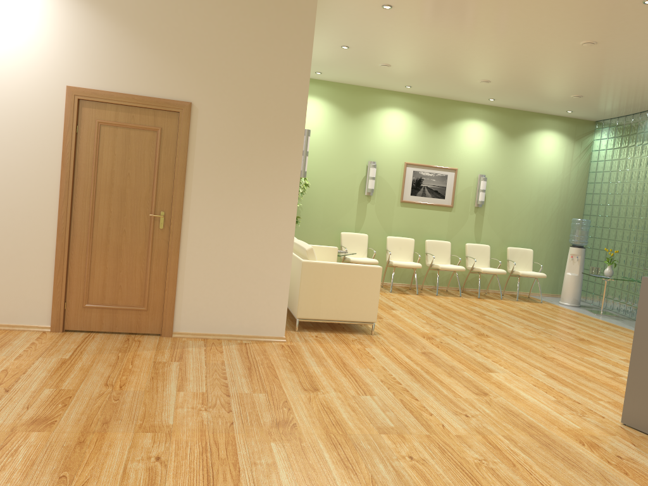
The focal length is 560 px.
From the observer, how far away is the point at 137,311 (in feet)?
16.6

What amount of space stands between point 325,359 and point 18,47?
144 inches

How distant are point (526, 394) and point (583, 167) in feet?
24.0

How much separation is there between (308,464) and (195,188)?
2881mm

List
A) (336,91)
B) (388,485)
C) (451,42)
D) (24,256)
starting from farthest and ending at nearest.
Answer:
(336,91), (451,42), (24,256), (388,485)

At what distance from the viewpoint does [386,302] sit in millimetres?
8115

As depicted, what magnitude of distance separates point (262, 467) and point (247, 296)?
251 centimetres

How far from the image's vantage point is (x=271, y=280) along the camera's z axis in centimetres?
528

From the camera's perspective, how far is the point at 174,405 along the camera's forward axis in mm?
3549

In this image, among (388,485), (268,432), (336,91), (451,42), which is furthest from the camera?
(336,91)

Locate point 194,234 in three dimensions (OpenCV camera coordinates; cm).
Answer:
(-117, -8, 508)

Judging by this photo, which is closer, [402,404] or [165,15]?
[402,404]

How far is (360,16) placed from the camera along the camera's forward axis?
5932 millimetres

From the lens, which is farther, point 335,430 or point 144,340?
point 144,340

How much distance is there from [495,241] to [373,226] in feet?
7.69

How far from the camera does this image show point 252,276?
5.24m

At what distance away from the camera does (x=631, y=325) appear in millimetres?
8314

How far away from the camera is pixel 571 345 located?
6.50 meters

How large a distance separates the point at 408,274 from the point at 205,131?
5.78m

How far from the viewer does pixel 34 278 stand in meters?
4.83

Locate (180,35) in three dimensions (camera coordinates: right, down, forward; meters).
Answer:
(-1.26, -1.81, 4.90)

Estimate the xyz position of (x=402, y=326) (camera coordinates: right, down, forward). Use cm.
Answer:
(92, 98, 662)

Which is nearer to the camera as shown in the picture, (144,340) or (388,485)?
(388,485)
